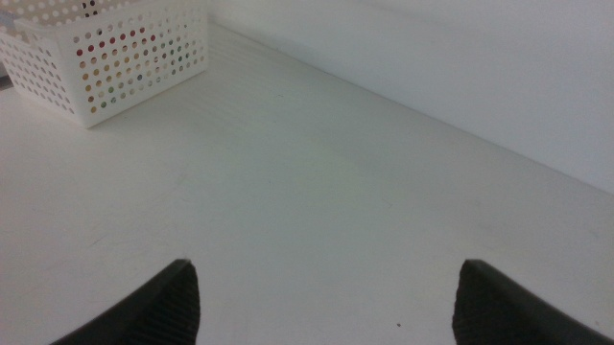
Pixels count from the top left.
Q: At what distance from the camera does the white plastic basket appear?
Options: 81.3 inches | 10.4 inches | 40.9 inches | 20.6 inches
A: 20.6 inches
